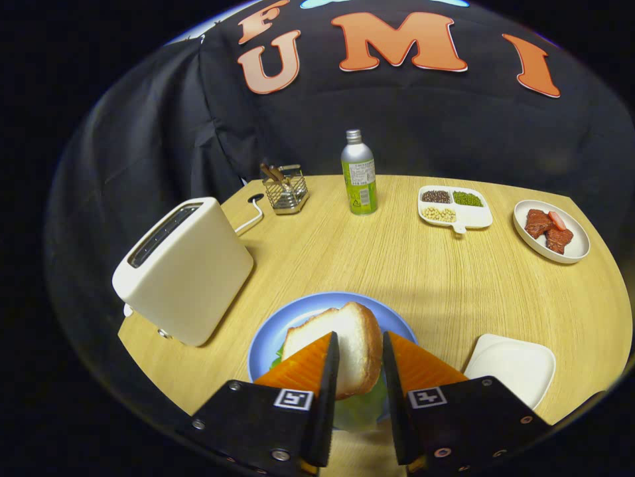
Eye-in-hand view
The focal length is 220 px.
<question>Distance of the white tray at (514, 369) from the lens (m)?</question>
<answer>0.12 m</answer>
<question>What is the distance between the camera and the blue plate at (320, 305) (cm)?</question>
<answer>27 cm</answer>
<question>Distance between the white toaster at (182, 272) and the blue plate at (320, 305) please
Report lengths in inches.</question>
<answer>7 in</answer>
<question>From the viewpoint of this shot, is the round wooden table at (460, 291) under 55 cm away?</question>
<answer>Yes</answer>
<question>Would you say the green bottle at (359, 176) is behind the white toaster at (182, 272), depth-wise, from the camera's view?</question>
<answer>Yes</answer>
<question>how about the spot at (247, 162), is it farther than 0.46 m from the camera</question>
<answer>Yes</answer>
